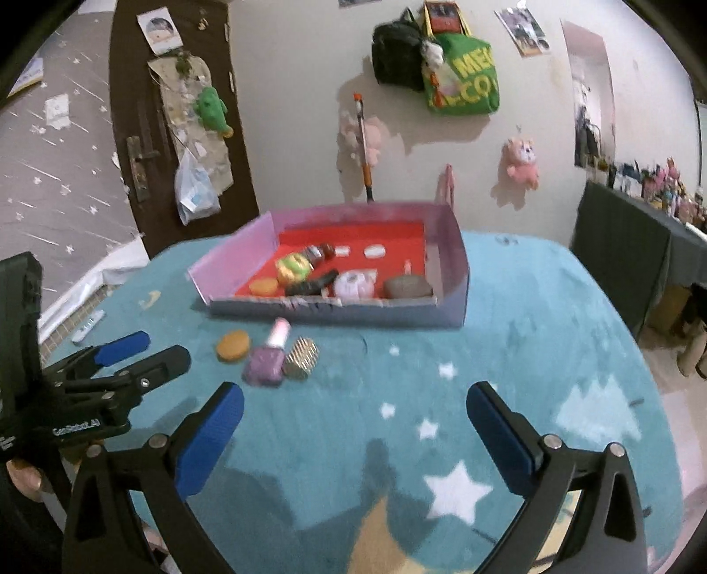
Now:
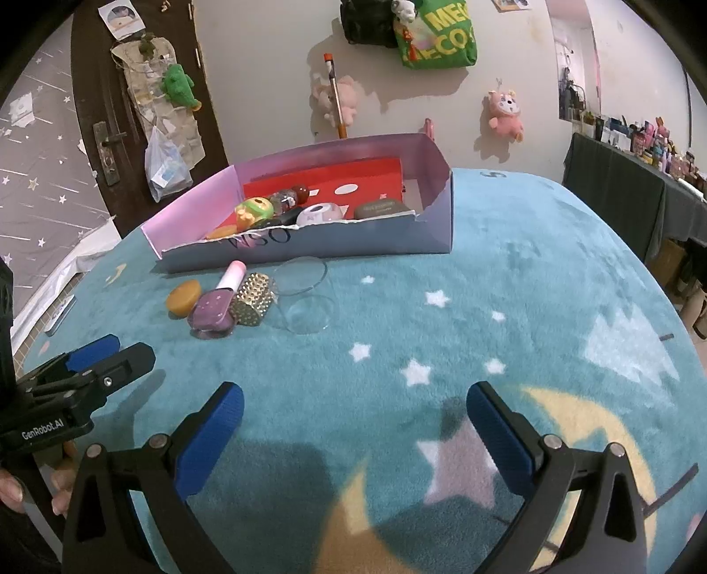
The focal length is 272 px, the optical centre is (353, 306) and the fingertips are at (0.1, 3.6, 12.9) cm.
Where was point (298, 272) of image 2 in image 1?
[336, 337]
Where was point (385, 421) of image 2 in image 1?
[403, 462]
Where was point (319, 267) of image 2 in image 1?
[354, 335]
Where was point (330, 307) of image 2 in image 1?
[364, 371]
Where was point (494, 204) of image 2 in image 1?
[504, 276]
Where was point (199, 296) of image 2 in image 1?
[250, 348]
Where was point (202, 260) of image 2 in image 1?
[247, 311]
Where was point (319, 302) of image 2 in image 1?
[355, 366]
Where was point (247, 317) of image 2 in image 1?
[297, 375]
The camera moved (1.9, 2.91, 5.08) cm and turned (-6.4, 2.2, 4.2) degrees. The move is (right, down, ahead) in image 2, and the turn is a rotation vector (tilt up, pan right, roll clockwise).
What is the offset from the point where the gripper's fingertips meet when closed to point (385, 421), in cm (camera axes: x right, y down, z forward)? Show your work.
In image 1: (403, 462)
Lens distortion: too large to triangulate
Estimated depth ~ 11.9 cm
Right of the camera ~ 1.5 cm
Down from the camera ~ 5.4 cm
Offset = (right, down, depth) - fingertips = (1.5, 5.4, 11.9) - (0.1, 3.6, 12.9) = (1.4, 1.8, -1.0) cm
If I closed now, would that point be between the fingertips? maybe
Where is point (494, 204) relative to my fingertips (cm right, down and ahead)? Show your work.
In image 1: (504, 276)
Lens distortion: too large to triangulate
Estimated depth ~ 26.9 cm
Right of the camera ~ 16.4 cm
Down from the camera ~ -11.8 cm
Offset = (right, down, depth) - fingertips = (16.4, -11.8, 26.9) - (0.1, 3.6, 12.9) = (16.3, -15.4, 14.0) cm
If I closed now, would that point be between the fingertips? no
